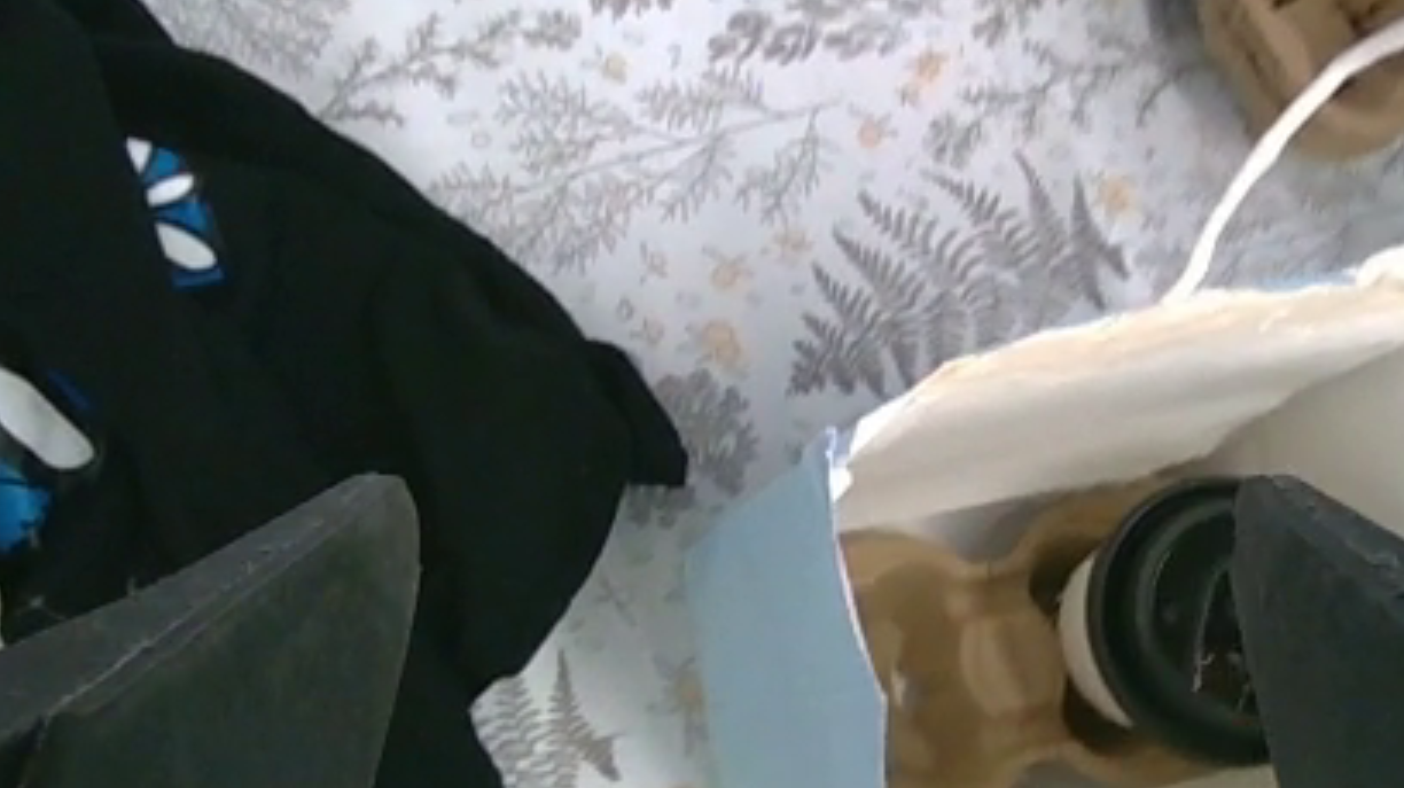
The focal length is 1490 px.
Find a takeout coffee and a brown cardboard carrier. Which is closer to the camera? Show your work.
Takeout coffee: pixel (1178, 614), depth ≈ 44.8 cm
Brown cardboard carrier: pixel (954, 665), depth ≈ 52.2 cm
Compare the depths: 44.8 < 52.2
Closer to the camera: takeout coffee
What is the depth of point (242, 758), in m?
0.10
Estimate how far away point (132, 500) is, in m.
0.46
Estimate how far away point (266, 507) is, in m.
0.47
